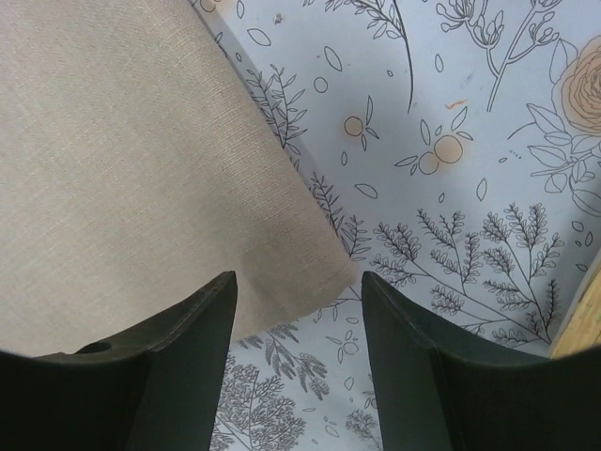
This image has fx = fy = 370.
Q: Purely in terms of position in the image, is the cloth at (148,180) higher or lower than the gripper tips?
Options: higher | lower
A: higher
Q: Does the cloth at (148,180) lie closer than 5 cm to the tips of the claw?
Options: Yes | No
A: No
